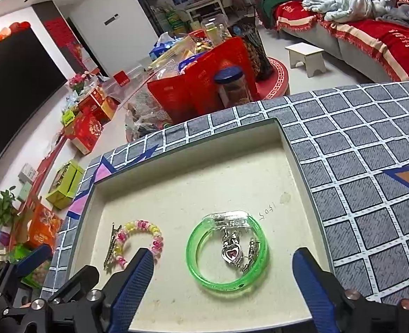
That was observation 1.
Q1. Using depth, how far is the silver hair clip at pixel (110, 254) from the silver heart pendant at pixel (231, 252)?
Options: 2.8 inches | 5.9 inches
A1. 5.9 inches

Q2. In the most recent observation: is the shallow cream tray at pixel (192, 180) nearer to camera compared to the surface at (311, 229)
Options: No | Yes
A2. No

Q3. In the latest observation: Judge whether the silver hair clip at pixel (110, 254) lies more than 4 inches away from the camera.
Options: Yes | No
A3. Yes

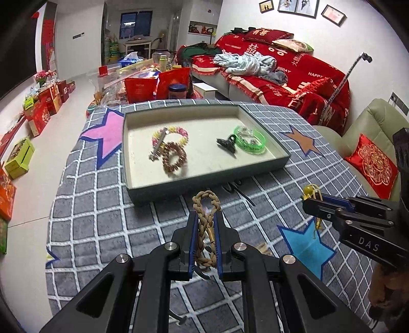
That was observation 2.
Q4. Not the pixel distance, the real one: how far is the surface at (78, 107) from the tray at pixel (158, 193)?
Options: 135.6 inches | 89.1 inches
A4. 89.1 inches

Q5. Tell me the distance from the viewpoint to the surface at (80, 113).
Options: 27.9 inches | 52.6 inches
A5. 52.6 inches

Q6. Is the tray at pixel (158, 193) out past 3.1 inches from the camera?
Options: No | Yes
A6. Yes

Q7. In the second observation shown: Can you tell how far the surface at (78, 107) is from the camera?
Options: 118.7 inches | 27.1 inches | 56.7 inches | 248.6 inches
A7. 56.7 inches

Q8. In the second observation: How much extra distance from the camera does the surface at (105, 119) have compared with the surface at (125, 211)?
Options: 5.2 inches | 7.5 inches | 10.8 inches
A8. 5.2 inches

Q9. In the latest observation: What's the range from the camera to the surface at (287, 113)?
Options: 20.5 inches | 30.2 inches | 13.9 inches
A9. 20.5 inches

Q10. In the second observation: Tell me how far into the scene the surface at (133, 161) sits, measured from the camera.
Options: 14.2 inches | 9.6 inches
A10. 9.6 inches

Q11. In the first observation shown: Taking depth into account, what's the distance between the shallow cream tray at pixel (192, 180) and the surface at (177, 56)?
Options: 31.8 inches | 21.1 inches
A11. 31.8 inches

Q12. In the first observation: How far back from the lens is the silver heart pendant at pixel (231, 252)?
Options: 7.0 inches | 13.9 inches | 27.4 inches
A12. 7.0 inches

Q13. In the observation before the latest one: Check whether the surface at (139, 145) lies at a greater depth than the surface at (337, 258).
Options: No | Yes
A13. Yes

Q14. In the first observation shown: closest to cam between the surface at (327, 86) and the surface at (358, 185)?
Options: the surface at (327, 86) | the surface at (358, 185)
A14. the surface at (358, 185)

